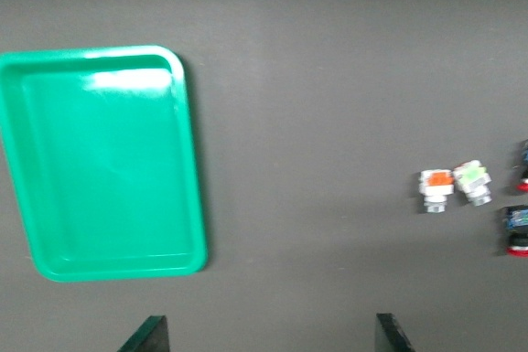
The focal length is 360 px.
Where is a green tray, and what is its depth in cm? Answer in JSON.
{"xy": [96, 126], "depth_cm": 51.8}
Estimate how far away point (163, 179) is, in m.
0.537
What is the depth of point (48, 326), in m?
0.599
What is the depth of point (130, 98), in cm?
50.9
